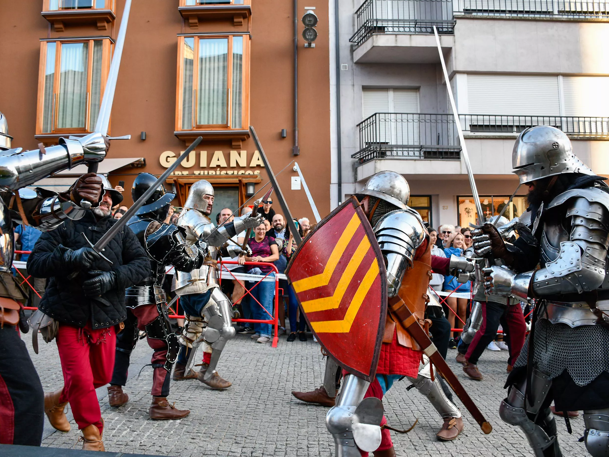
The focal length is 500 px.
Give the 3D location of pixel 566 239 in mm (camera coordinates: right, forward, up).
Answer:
(1277, 2403, -55)

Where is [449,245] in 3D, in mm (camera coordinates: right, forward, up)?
(2083, 7096, -248)

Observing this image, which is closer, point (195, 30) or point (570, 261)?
point (570, 261)

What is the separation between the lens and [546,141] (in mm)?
2521

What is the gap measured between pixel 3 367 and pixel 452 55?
1108 cm

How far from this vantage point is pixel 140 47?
12.0 meters

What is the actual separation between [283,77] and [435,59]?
3619mm

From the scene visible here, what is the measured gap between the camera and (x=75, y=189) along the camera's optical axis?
2.89m

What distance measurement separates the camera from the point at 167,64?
11948 mm

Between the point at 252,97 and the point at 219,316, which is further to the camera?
the point at 252,97

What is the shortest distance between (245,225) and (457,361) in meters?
3.04

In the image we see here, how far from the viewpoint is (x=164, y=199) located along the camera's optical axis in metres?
4.24

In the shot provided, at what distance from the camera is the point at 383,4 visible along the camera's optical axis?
1188 cm

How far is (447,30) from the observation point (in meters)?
11.4

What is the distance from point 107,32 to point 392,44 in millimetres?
6843

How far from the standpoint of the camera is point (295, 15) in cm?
1185

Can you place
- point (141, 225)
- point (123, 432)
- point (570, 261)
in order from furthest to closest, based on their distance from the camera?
point (141, 225), point (123, 432), point (570, 261)

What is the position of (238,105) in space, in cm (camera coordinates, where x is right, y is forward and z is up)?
(-153, 1164, 286)

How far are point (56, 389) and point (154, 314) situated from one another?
83 cm

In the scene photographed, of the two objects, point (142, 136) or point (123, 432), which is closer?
point (123, 432)

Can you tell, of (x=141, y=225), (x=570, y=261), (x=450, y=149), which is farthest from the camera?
(x=450, y=149)

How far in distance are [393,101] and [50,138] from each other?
26.7 feet

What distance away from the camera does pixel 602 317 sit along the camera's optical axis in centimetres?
223
